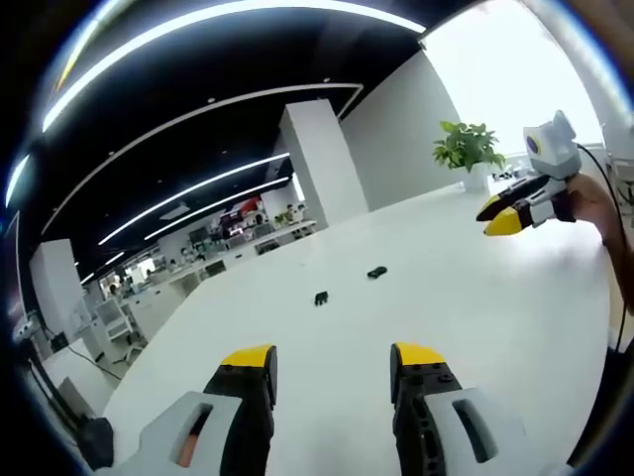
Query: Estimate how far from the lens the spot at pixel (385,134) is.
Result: Its depth is about 8.5 feet.
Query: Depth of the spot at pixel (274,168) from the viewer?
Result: It's roughly 15.5 feet from the lens.
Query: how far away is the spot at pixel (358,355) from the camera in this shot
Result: The depth is 0.6 feet.
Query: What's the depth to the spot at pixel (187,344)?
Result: 1.0 feet.
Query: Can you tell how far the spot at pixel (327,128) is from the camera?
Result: Depth: 8.7 feet.
